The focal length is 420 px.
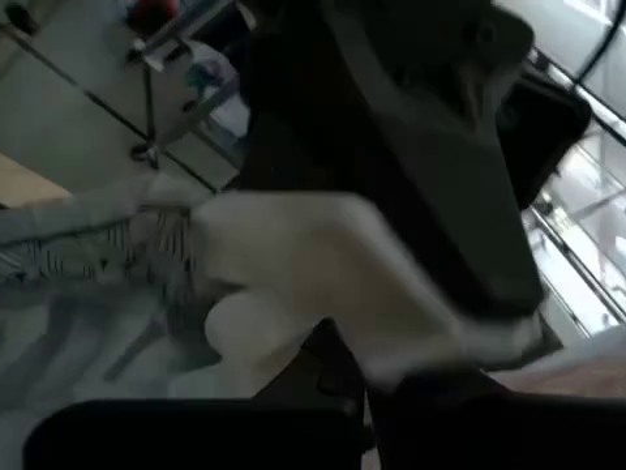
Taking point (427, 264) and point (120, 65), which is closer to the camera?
point (427, 264)

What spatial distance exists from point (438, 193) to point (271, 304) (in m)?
0.043

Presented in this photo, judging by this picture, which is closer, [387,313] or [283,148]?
[387,313]

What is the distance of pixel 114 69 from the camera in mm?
2793

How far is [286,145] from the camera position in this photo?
0.343 feet

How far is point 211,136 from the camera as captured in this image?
2704 mm

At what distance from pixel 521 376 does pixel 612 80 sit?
2.991 m

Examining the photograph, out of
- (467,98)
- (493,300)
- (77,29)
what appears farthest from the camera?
(77,29)

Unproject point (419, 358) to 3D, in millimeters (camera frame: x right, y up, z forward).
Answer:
(17, -20, 68)

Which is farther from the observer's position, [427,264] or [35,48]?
[35,48]

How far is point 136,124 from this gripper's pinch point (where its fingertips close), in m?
2.840

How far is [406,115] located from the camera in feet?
0.265

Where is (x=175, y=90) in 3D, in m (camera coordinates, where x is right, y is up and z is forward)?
(-1.029, 1.077, 3.166)

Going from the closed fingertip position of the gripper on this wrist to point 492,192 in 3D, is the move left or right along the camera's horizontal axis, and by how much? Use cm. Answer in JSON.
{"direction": "right", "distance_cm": 2.0}

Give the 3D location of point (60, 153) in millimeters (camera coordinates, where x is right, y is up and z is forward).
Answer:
(-1161, 375, 1943)

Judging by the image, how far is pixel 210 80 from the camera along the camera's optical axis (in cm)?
287.5

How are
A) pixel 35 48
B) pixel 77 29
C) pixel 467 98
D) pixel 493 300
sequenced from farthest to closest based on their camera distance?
pixel 77 29 → pixel 35 48 → pixel 467 98 → pixel 493 300

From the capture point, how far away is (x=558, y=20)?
3130 millimetres

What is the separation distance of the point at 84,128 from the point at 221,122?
2.843ft

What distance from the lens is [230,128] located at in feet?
9.398

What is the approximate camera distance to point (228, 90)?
2.363m

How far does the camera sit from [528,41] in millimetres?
106

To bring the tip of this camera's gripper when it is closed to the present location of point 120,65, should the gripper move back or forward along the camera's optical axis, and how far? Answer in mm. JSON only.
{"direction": "forward", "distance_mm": 2794}

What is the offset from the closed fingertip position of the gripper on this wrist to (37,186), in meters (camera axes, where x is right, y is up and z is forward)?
(-0.436, 0.094, 0.540)

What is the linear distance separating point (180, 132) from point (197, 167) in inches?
15.76

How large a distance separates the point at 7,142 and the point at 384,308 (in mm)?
2103

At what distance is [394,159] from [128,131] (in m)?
2.782
